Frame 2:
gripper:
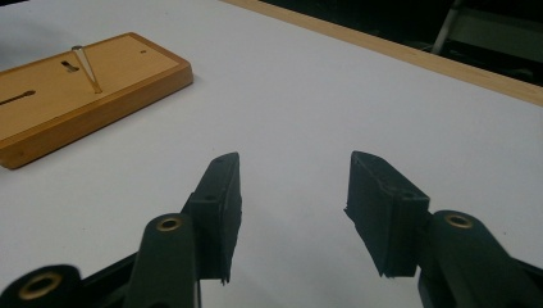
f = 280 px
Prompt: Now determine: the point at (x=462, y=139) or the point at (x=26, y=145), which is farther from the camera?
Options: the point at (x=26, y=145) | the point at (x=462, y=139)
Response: the point at (x=462, y=139)

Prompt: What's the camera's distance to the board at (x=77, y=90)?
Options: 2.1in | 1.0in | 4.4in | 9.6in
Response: 9.6in

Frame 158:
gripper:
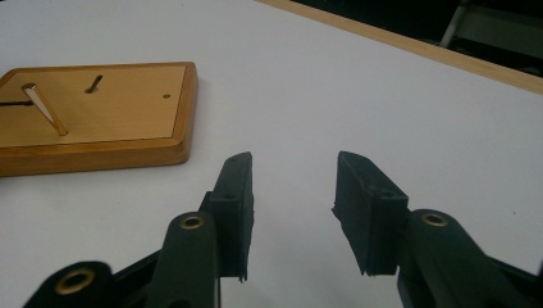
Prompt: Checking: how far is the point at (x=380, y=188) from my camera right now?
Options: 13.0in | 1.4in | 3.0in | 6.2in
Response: 3.0in

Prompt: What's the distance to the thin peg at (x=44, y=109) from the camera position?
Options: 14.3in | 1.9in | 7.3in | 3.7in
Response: 7.3in

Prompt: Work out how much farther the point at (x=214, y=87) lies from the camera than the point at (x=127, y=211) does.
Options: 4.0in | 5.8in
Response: 4.0in

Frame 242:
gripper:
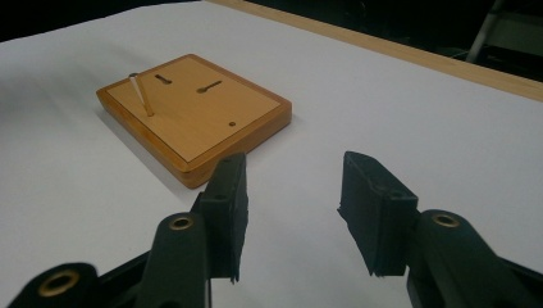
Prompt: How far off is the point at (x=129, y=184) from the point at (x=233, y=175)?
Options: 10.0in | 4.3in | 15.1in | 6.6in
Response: 6.6in

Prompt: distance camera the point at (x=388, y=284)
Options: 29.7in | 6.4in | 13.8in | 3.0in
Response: 6.4in

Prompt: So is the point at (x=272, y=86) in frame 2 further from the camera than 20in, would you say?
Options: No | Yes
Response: No

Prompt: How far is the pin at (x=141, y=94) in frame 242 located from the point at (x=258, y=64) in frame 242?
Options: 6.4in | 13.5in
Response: 6.4in

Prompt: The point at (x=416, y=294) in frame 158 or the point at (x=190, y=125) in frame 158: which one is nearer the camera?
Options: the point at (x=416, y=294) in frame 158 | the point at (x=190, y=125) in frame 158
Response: the point at (x=416, y=294) in frame 158

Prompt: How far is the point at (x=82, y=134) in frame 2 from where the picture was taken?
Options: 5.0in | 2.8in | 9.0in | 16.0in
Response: 9.0in

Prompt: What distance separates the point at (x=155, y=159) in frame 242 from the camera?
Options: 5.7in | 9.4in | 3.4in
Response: 9.4in

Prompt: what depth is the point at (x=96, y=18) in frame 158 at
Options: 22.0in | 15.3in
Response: 15.3in

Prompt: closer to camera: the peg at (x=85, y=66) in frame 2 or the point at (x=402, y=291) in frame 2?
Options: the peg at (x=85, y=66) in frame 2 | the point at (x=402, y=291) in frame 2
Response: the point at (x=402, y=291) in frame 2

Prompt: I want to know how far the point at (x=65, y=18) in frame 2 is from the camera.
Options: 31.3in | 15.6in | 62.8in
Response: 15.6in

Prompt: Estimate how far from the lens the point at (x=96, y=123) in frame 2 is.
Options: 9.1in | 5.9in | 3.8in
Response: 9.1in

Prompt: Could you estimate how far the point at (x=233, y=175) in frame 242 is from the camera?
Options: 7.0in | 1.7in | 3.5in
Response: 3.5in

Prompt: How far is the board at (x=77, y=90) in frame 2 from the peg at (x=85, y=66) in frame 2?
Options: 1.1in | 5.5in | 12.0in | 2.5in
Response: 1.1in

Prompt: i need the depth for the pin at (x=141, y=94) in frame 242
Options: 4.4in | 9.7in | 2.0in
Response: 9.7in

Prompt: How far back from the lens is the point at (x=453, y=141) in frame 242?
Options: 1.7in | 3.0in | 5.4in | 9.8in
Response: 9.8in

